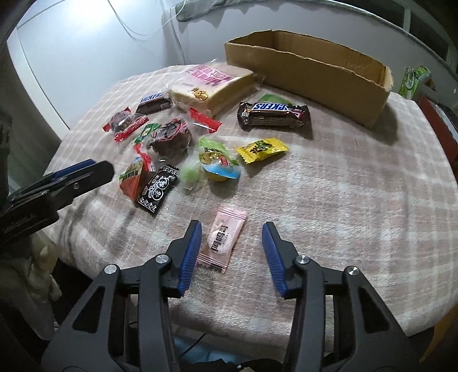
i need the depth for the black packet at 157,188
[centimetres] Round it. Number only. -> 15
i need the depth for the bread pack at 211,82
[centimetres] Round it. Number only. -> 20
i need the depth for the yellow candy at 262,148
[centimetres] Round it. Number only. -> 15
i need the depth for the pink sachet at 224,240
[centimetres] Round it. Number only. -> 12
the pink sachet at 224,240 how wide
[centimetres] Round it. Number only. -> 2
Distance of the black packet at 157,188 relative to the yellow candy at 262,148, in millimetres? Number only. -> 99
